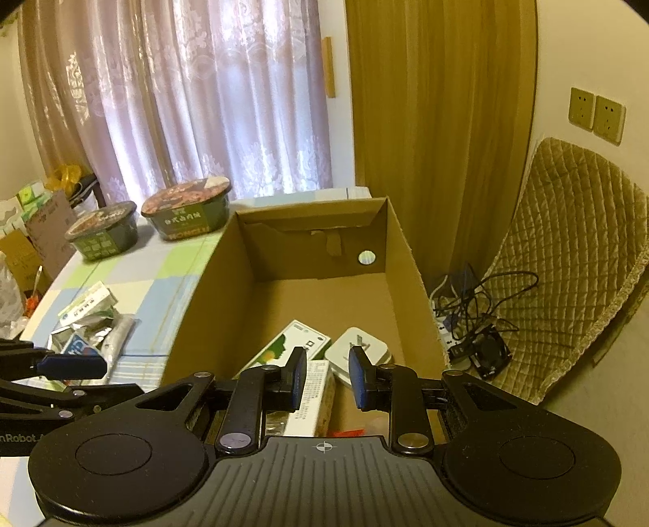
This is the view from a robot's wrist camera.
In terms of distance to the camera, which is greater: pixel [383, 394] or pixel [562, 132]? Pixel [562, 132] lies farther out.
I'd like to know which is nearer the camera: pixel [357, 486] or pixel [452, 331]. Pixel [357, 486] is in front.
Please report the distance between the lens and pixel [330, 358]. 32.7 centimeters.
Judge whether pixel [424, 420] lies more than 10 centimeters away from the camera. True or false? False
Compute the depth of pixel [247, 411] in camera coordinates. Pixel [247, 411] sits about 7.0 centimeters away.
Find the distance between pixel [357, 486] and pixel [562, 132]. Just about 83.6 centimeters.
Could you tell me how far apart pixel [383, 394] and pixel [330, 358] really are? Somewhere around 23.7 centimeters.
